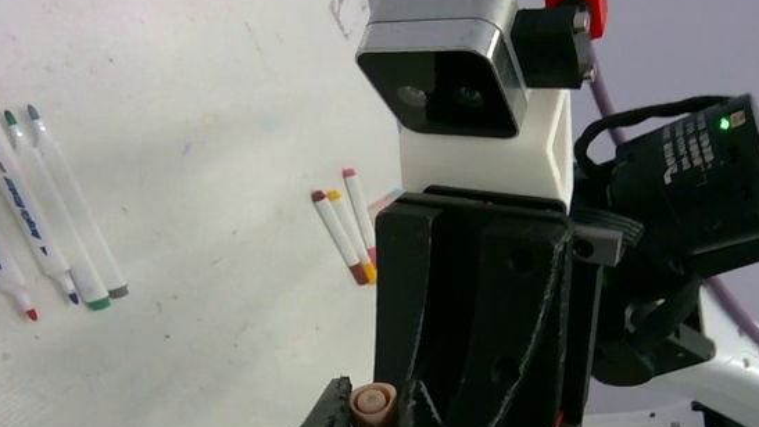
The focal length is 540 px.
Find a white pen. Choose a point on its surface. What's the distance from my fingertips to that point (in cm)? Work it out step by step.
Where the fingertips would meet: pixel (386, 383), depth ~ 14.8 cm
White pen: pixel (92, 290), depth ~ 30.2 cm
Ahead = object depth - fingertip depth = 30.2 - 14.8 = 15.4 cm
Right of the fingertips ~ -17.4 cm
Down from the fingertips ~ -2.6 cm
Distance = sqrt(ahead**2 + right**2 + down**2) = sqrt(15.4**2 + (-17.4)**2 + (-2.6)**2) = 23.4 cm
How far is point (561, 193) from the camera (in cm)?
17.2
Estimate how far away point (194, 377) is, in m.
0.379
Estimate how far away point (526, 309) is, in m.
0.154
